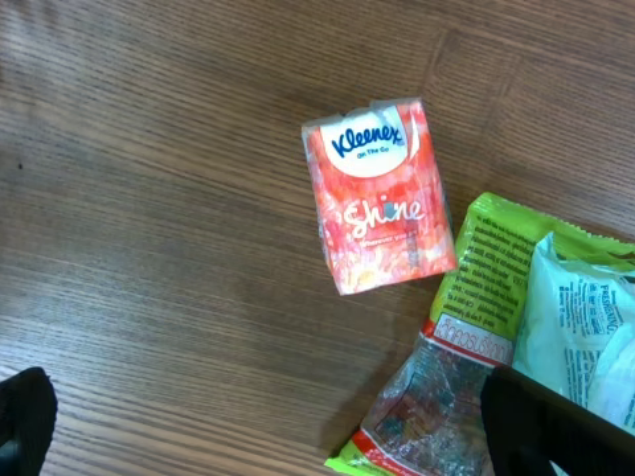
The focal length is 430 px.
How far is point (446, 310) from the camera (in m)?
0.206
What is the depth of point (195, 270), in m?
0.216
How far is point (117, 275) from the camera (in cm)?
21.6
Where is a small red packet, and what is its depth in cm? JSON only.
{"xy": [385, 233], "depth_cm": 18.0}
